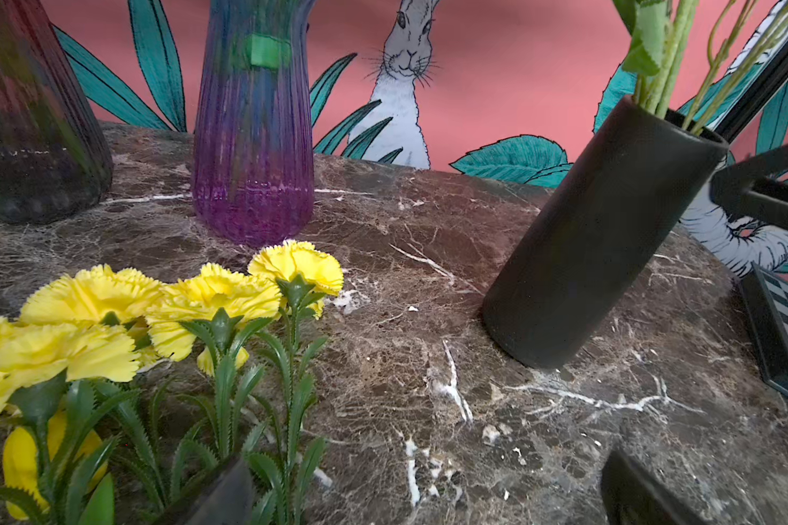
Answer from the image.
**Question:** I need the distance between the fingertips and the purple vase at 255,157.
(a) 22.1 inches
(b) 46.4 inches
(c) 10.5 inches
(d) 97.3 inches
**Answer:** c

**Question:** Current distance from fingertips to the yellow carnation at 80,297?
(a) 17.5 inches
(b) 73.1 inches
(c) 8.6 inches
(d) 35.8 inches
**Answer:** c

**Question:** Should the TCP slide left or right to align with the yellow flower at 20,447?
(a) right
(b) left
**Answer:** b

**Question:** How far must I push the gripper forward so the fingertips line up with the yellow flower at 20,447?
(a) 8.3 inches
(b) 4.0 inches
(c) 1.9 inches
**Answer:** c

